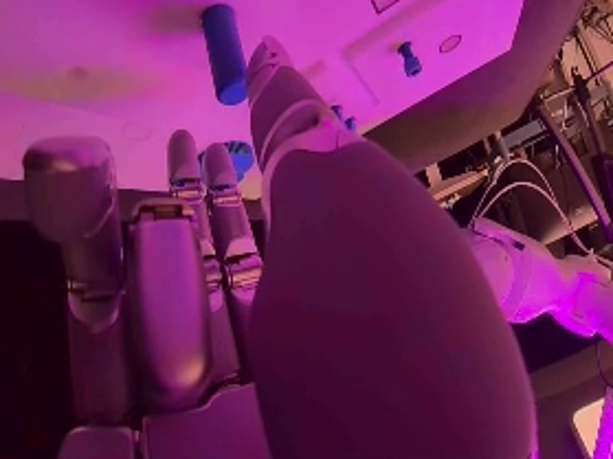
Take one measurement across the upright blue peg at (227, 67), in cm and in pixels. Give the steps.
Real size ≈ 4.3 cm
Edge pixels: (215, 4), (235, 103)
Apparent size = √((235 - 215)² + (103 - 4)²) = 101 px
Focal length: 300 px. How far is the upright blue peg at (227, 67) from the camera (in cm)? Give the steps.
Depth = focal length × real size / apparent size = 300 × 4.3 / 101 = 12.8 cm
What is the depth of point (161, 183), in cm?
27.6
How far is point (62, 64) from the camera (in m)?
0.118
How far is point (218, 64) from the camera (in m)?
0.118
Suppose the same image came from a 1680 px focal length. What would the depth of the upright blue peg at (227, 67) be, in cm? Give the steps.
Depth = focal length × real size / apparent size = 1680 × 4.3 / 101 = 71.5 cm
